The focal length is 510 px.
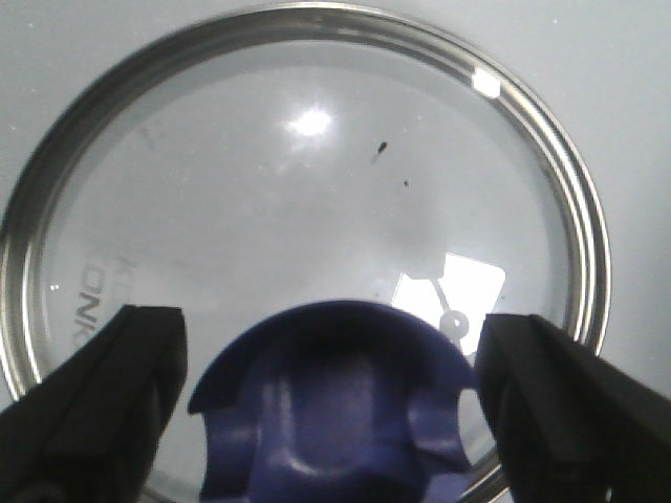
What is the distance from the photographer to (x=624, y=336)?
0.567 feet

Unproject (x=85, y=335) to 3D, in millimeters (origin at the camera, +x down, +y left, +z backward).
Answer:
(32, 74, -153)

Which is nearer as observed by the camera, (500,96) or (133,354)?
(133,354)

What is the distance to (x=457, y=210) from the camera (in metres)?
0.154

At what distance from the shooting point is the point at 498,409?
9.3 centimetres

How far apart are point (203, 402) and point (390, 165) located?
0.082 metres

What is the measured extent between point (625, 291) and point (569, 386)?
0.329 ft

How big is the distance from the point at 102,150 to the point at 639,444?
0.443ft

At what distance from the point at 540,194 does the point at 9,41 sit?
0.151 metres

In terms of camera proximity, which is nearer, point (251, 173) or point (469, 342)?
point (251, 173)

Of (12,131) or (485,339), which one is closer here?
(485,339)

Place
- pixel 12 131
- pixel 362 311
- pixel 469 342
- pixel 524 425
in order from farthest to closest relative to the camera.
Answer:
pixel 469 342
pixel 12 131
pixel 362 311
pixel 524 425

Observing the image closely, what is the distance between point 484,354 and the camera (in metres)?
0.102

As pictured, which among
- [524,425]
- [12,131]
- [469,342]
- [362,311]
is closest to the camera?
[524,425]

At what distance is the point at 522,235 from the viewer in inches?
6.25

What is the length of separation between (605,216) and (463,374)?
87 mm

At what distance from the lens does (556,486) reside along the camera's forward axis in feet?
0.231

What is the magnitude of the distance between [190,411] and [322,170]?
2.95 inches

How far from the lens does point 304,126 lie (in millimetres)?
143

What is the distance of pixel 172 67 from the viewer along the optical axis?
13.5 centimetres

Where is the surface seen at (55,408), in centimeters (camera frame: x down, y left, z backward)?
(2.6, 4.1, -7.6)

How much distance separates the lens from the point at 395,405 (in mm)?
109

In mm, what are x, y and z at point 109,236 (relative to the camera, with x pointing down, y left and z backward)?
(2, 64, -147)
